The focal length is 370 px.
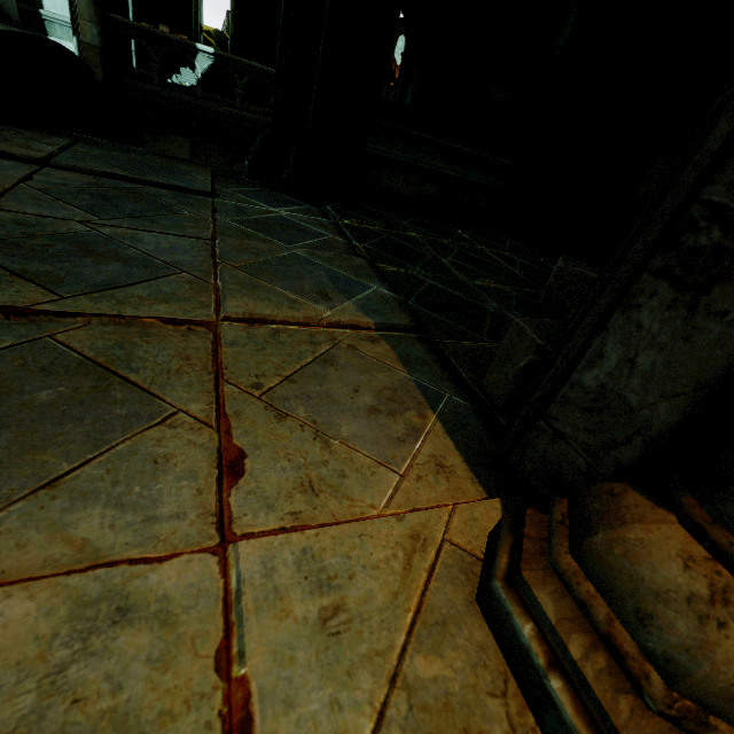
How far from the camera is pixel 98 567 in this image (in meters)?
0.69

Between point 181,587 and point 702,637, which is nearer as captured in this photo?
point 702,637

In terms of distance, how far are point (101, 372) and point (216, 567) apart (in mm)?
739

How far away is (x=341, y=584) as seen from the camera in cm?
74

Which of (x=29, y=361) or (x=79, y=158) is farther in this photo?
(x=79, y=158)

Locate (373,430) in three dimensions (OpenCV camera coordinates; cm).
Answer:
(2, 20, 118)

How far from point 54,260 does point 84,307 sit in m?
0.40

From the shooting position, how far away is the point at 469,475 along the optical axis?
3.72 ft

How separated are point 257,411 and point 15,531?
57 centimetres

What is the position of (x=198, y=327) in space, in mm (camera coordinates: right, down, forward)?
(-649, -153, 1418)

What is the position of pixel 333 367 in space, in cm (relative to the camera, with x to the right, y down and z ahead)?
(-13, 0, 140)

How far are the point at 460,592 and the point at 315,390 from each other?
2.40 ft

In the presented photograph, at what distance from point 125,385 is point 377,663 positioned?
985mm

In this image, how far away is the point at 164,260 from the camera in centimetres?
175

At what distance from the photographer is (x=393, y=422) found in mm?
1239

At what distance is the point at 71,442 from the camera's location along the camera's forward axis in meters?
0.91

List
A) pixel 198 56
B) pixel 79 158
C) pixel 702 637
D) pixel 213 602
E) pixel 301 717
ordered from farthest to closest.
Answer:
pixel 198 56 > pixel 79 158 > pixel 213 602 > pixel 301 717 > pixel 702 637

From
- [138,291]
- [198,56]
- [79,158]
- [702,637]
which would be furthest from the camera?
[198,56]

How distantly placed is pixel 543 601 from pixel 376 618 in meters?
0.31

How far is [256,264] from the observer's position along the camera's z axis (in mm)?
1891

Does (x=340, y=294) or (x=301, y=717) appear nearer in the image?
(x=301, y=717)

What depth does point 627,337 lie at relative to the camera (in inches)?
32.9

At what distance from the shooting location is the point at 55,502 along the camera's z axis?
78cm
